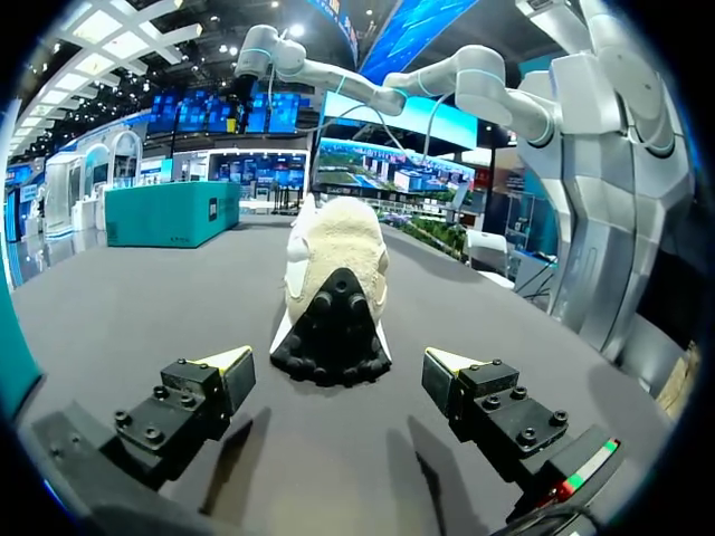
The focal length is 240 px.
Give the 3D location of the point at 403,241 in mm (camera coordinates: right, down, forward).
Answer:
(161, -78, 700)

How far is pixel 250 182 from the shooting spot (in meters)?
5.415

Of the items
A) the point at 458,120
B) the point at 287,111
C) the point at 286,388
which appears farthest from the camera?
the point at 287,111

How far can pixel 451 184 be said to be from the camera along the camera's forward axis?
98.66 inches

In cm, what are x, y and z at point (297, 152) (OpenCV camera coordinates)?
(-132.8, -289.1, 534.7)

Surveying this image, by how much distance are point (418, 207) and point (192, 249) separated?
2.618 meters

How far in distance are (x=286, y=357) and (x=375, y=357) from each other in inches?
2.52

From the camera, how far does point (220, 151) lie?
16.107ft

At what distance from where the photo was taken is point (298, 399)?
0.134 meters

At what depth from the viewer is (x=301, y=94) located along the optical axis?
4.583m

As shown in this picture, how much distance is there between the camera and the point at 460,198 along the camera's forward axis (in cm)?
240.5

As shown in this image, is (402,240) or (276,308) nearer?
(276,308)

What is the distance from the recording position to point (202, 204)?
1.393 ft

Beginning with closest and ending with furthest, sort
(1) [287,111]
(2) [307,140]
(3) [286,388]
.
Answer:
1. (3) [286,388]
2. (1) [287,111]
3. (2) [307,140]

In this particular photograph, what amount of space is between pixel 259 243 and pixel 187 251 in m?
0.166

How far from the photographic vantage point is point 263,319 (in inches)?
8.66

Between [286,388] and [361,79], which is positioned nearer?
[286,388]

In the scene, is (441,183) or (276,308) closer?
(276,308)

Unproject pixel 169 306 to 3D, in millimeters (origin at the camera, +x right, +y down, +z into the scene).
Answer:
(-202, 44, 204)

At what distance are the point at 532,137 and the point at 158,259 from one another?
910mm

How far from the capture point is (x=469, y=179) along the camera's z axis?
2499mm

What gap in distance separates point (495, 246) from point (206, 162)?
6.195 metres
